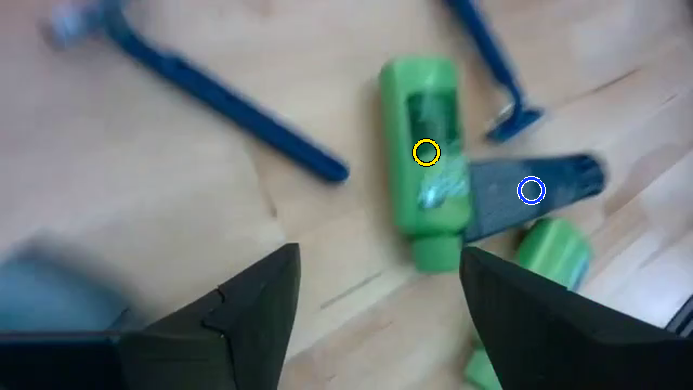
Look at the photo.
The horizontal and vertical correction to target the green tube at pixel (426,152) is 2.3 centimeters right and 2.2 centimeters up.
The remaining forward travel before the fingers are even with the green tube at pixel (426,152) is 5.4 centimeters.
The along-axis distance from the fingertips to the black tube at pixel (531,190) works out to 8.0 centimeters.
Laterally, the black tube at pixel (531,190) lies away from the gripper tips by 8.6 centimeters right.
